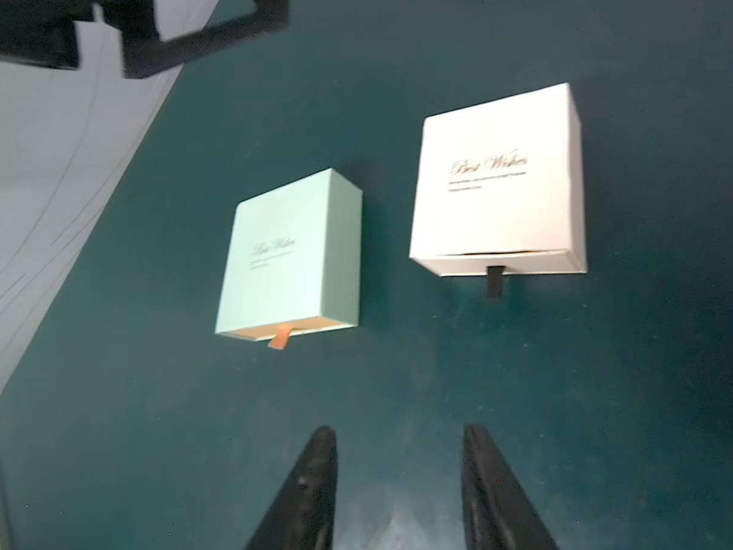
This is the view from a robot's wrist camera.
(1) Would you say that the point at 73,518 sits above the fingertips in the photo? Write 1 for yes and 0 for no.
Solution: 0
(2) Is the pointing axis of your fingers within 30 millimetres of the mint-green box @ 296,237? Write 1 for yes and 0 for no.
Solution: 0
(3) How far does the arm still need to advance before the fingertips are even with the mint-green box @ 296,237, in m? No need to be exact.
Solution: roughly 0.17 metres
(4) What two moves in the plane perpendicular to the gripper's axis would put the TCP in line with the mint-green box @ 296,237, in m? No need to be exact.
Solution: 0.06 metres to the left / 0.04 metres down
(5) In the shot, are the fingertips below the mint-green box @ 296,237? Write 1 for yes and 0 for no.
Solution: 1
